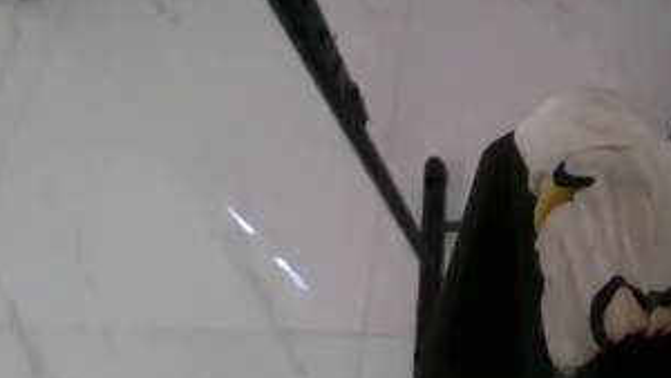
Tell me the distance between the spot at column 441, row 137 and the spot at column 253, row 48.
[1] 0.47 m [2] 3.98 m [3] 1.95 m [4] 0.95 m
[1] 0.47 m
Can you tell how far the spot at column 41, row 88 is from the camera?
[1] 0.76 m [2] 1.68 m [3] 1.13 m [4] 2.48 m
[2] 1.68 m
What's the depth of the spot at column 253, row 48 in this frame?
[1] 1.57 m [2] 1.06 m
[1] 1.57 m
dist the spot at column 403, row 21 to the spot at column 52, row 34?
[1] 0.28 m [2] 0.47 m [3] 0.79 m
[3] 0.79 m
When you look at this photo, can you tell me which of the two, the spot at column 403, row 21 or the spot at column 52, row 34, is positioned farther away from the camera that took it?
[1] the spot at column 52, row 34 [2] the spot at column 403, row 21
[1] the spot at column 52, row 34
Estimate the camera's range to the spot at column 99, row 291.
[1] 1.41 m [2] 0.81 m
[1] 1.41 m
